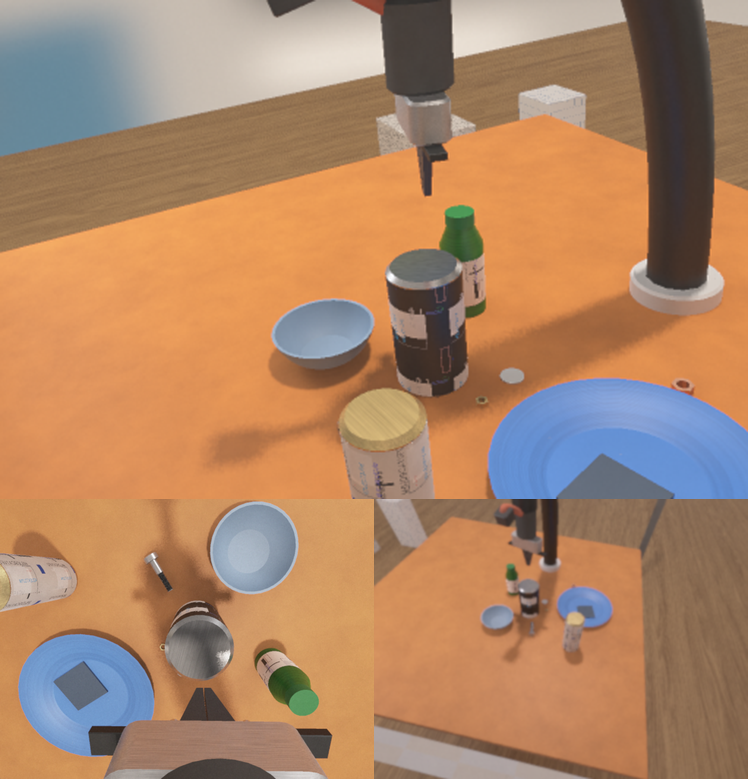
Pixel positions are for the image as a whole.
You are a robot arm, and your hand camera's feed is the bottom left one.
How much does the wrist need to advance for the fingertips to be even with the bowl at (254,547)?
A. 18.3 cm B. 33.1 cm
A
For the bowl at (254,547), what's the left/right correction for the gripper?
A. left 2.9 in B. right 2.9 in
B
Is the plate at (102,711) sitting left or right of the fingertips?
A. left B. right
A
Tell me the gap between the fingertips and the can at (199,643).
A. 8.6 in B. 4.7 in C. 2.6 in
C
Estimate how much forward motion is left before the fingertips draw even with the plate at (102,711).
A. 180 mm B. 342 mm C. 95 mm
A
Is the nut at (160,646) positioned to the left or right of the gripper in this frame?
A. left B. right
A
